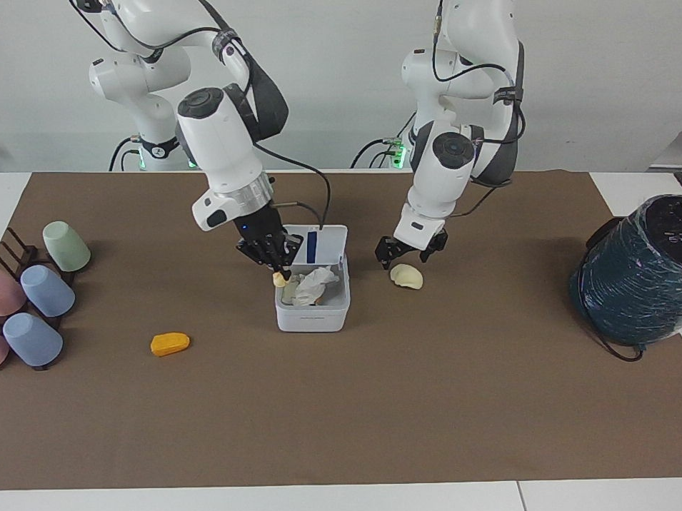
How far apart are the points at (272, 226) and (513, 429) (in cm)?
60.9
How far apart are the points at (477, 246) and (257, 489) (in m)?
0.755
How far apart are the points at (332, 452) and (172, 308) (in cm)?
45.9
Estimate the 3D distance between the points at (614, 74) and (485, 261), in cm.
127.4
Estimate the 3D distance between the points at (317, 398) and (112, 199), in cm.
75.4
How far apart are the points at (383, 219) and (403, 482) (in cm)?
62.2
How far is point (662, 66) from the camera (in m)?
1.734
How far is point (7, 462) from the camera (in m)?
0.792
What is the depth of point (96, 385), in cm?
87.8
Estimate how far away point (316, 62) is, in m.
1.651
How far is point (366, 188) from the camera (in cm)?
121.4
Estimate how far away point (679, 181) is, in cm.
126.3
